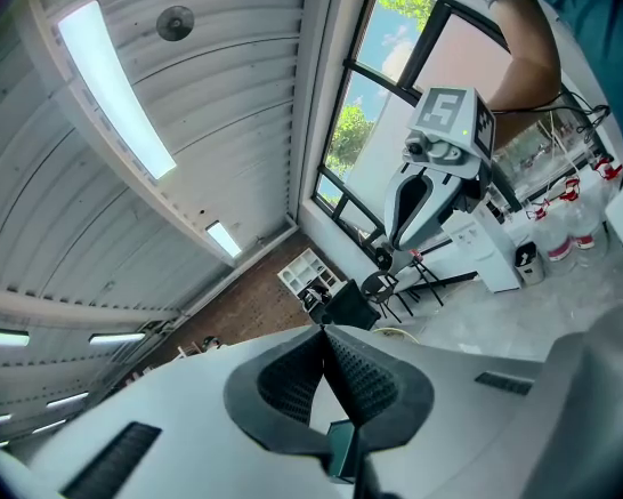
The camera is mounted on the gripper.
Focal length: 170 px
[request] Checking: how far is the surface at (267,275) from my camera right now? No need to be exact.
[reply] ~495 cm
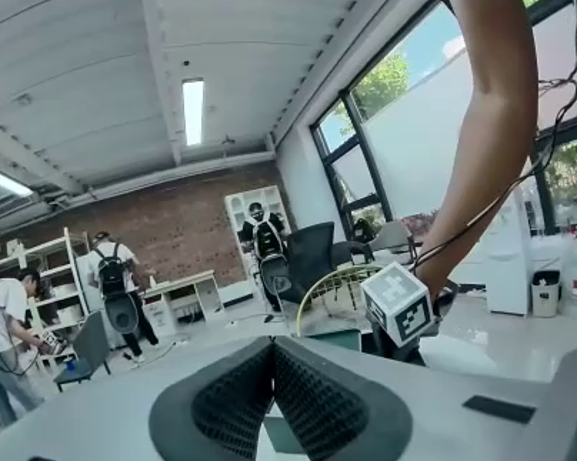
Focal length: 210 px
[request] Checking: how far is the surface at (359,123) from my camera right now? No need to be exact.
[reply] ~322 cm
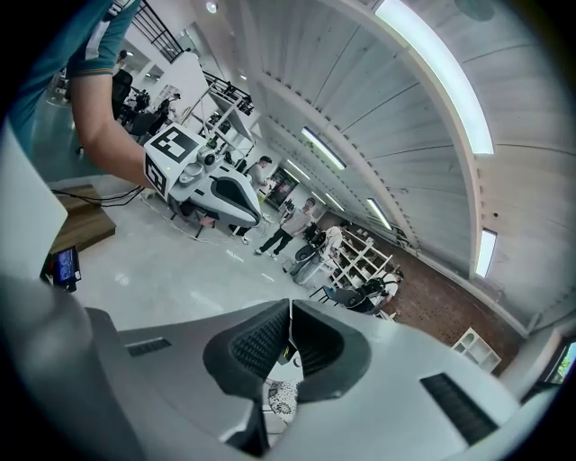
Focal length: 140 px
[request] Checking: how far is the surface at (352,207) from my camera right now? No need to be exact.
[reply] ~600 cm
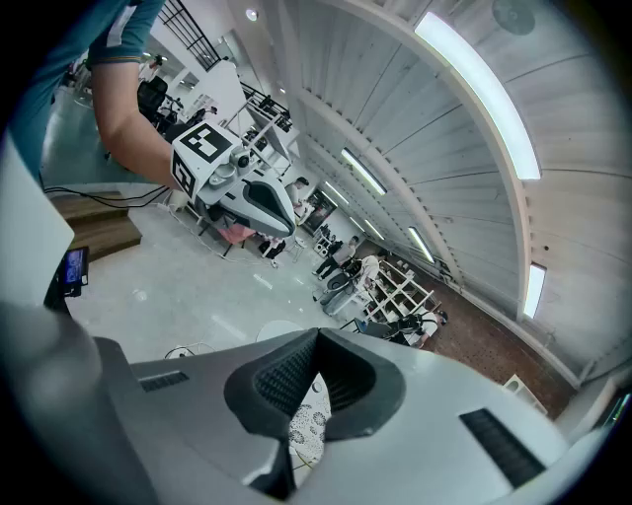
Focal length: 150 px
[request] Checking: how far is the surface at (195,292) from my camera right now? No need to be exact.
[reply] ~147 cm
